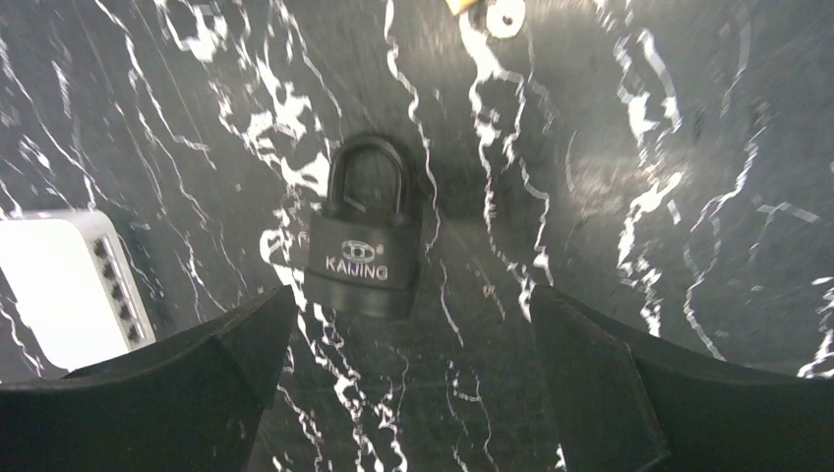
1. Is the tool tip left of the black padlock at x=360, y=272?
no
